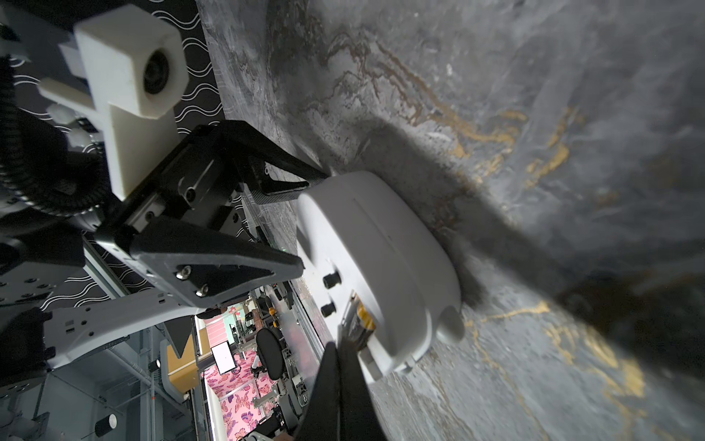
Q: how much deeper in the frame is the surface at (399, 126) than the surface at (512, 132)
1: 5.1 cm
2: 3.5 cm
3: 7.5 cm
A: 2: 3.5 cm
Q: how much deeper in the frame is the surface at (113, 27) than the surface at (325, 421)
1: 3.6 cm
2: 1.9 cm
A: 1: 3.6 cm
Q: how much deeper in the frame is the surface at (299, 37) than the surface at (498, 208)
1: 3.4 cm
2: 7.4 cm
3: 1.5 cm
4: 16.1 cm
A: 2: 7.4 cm
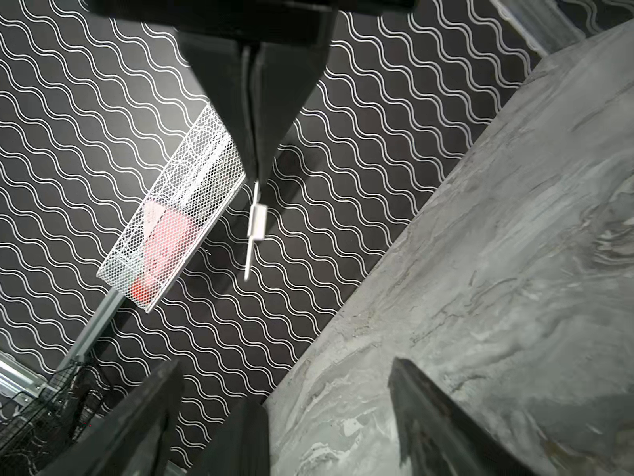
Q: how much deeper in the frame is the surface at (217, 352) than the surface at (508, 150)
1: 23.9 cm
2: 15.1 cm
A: 2: 15.1 cm
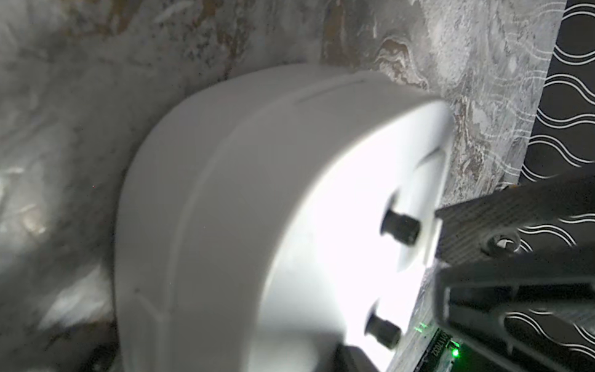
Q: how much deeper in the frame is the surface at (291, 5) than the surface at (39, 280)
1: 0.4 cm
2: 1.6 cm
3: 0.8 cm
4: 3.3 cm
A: 4: 3.3 cm
